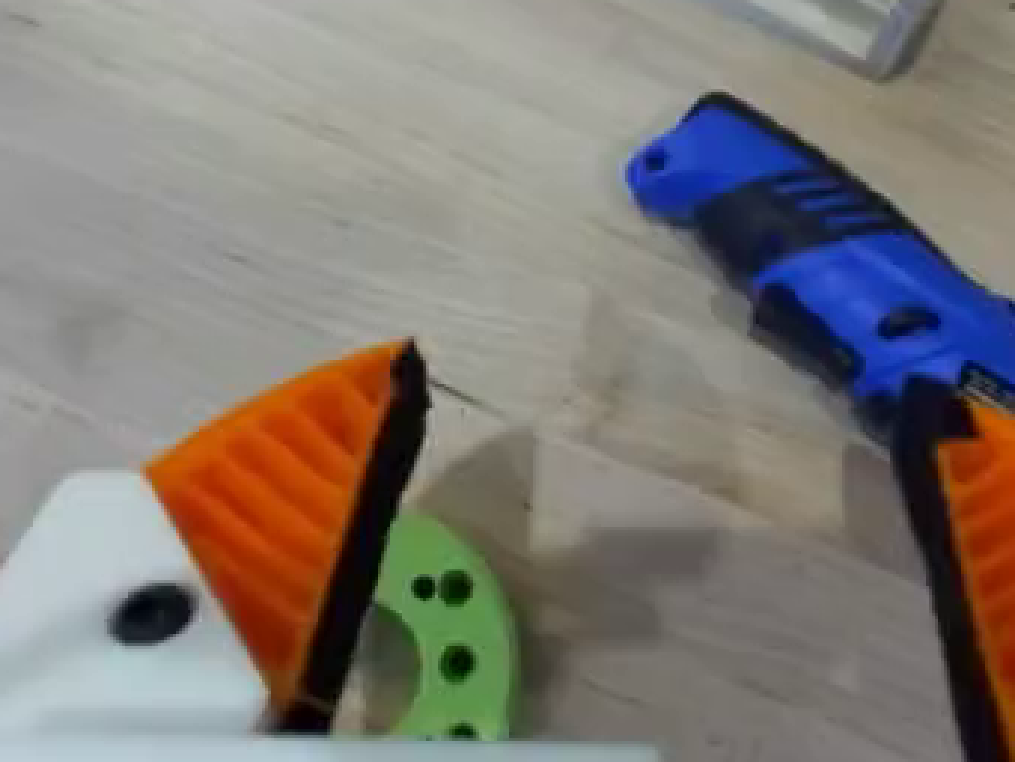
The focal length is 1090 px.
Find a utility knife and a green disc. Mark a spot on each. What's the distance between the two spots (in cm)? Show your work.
Utility knife: at (870, 287), depth ~ 29.7 cm
Green disc: at (433, 647), depth ~ 28.2 cm
Difference across the image ~ 15.0 cm
Depth difference = 29.7 - 28.2 = 1.5 cm
Total distance = sqrt(difference across the image**2 + depth difference**2) = sqrt(15.0**2 + 1.5**2) = 15.1 cm
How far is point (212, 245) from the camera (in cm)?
32.5
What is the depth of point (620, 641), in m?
0.305
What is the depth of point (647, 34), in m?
0.354
